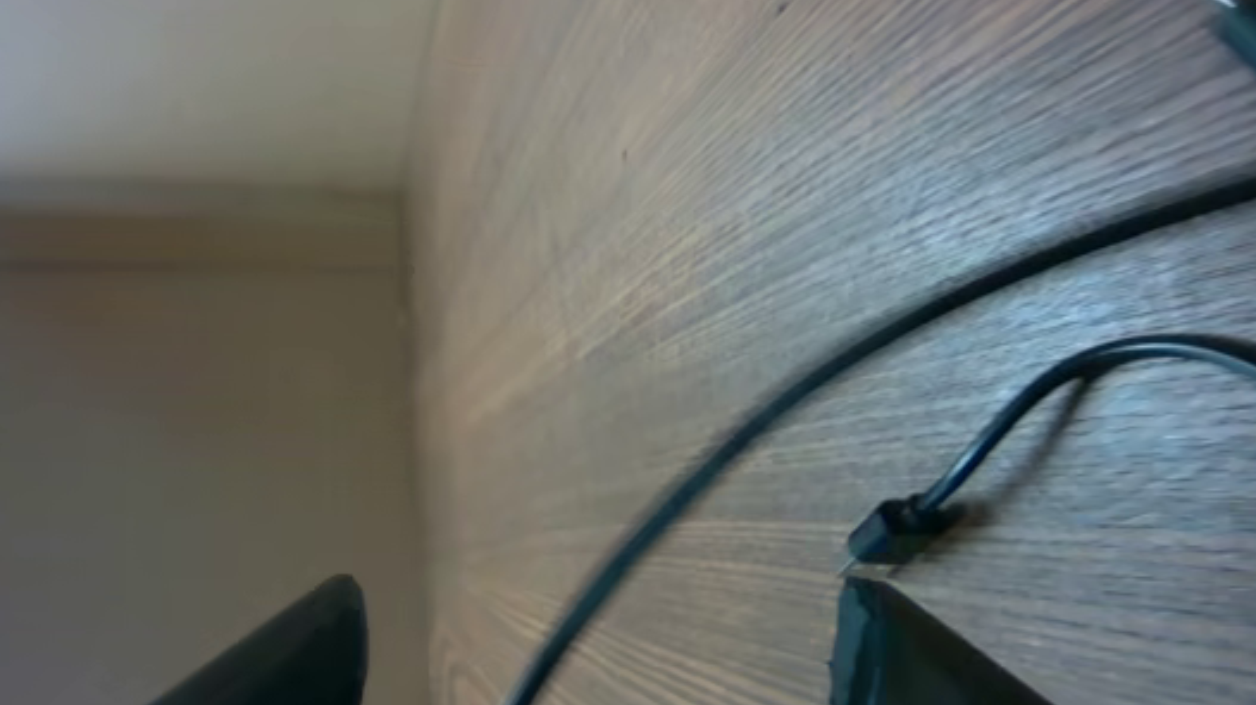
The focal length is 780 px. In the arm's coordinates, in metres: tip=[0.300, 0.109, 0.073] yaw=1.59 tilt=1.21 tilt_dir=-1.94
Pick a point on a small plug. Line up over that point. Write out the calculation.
Small plug: pixel (897, 532)
Spot straight below the gripper: (1096, 531)
Offset right in the picture ≈ -0.038 m
Offset up in the picture ≈ -0.011 m
Picture right, in the arm's axes = (cos(yaw), sin(yaw)) = (cos(1.59), sin(1.59)) = (-0.019, 1.000)
Picture up, in the arm's axes = (-sin(yaw), cos(yaw)) = (-1.000, -0.019)
Move = offset right × picture right + offset up × picture up = -0.038 × (-0.019, 1.000) + (-0.011) × (-1.000, -0.019) = (0.012, -0.038) m
New position = tip + move = (0.300, 0.109) + (0.012, -0.038) = (0.312, 0.071) m
Length of the move = √(0.012² + (-0.038)²) = 0.040 m
Lined up already (within 0.02 m)? 0.040 ≥ 0.02, so no
